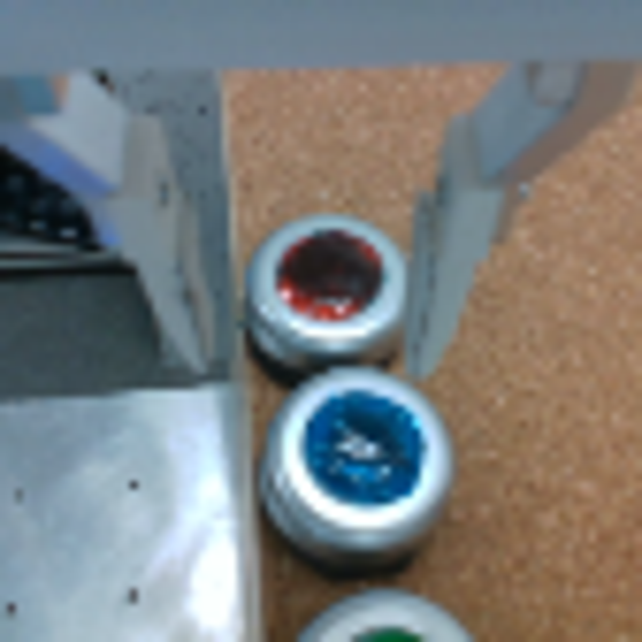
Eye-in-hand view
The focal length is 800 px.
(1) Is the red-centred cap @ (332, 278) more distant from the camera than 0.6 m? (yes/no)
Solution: No.
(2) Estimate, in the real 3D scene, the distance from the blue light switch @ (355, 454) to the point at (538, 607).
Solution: ~0.089 m.
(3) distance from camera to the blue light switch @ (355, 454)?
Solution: ~0.276 m.
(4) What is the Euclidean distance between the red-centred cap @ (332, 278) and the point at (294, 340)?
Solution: ~0.029 m.
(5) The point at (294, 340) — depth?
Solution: ~0.303 m.
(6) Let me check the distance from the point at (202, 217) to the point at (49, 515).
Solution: ~0.680 m.
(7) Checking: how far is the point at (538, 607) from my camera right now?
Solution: ~0.292 m.
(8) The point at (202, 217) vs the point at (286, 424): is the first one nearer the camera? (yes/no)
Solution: No.
